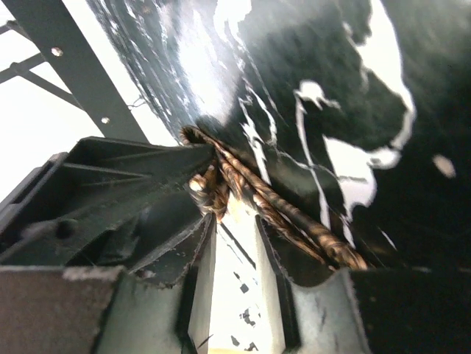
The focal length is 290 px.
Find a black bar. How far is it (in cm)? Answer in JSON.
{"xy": [46, 21], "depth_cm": 30.2}
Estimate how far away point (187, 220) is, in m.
0.18
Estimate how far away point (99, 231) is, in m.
0.13
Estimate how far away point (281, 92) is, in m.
0.07
